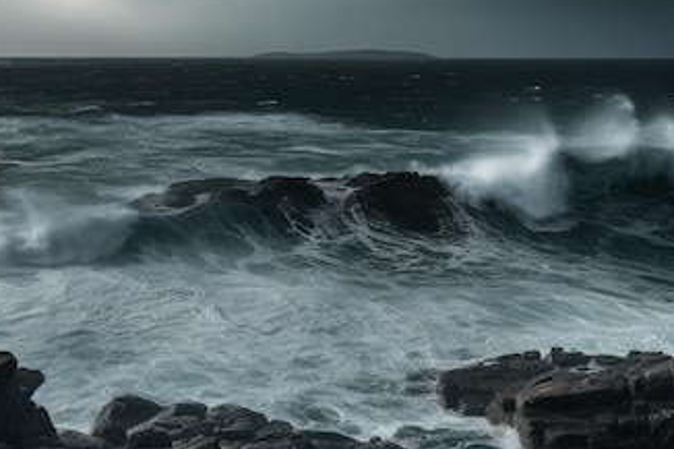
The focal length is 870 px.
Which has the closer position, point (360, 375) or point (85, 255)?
point (360, 375)

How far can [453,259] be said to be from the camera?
1492 inches

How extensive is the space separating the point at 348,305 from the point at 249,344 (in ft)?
18.8

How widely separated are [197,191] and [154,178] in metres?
9.64

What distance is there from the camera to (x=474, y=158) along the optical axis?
5893 cm

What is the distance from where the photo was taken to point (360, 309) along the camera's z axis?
97.7 ft

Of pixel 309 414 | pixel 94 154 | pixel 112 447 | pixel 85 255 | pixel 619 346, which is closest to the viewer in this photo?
pixel 112 447

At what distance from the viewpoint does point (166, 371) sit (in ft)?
75.1

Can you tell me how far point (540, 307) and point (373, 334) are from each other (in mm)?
7051

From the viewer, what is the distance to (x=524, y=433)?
19356mm

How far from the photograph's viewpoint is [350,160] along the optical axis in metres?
60.3

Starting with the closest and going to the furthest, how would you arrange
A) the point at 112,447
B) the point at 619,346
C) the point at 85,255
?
the point at 112,447 < the point at 619,346 < the point at 85,255

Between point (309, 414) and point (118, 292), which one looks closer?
point (309, 414)

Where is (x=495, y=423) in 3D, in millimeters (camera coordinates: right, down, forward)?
(3604, 4568, 20366)

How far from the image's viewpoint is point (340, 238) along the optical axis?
39.6 meters

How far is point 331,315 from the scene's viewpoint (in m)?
28.8

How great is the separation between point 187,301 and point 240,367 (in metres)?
7.19

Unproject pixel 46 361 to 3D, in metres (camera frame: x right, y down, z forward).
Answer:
(-7.93, 3.73, 23.12)

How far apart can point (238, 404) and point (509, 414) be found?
6280 millimetres

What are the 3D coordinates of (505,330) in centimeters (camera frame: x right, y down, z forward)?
(524, 332, 2789)

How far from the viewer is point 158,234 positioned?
37557 millimetres

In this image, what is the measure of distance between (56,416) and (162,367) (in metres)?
4.13
